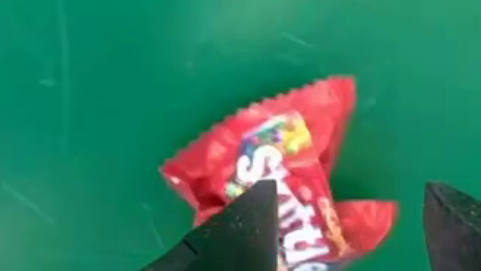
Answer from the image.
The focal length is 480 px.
To aim at the red candy pack at (274, 142), where should the TCP go, across and up or down? Answer: Left 20 mm, up 5 mm.
How far should I advance the hand so its fingertips are level with the red candy pack at (274, 142)? Answer: 23 mm.
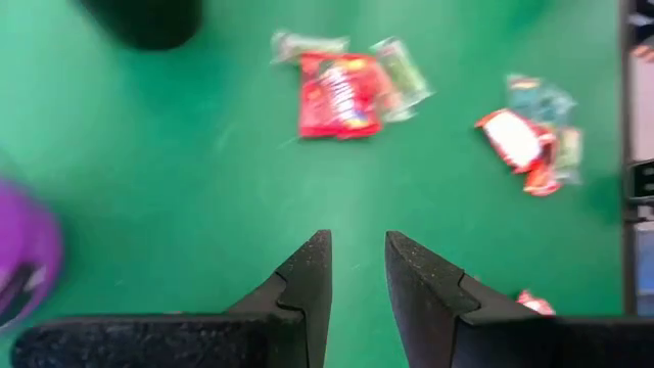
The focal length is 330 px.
To aim at the purple cup, where should the TCP go, across and up or down? Answer: Left 200 mm, down 51 mm.
How far should I advance the hand so its fingertips are level with the red candy packet at (339, 91)? Answer: 240 mm.
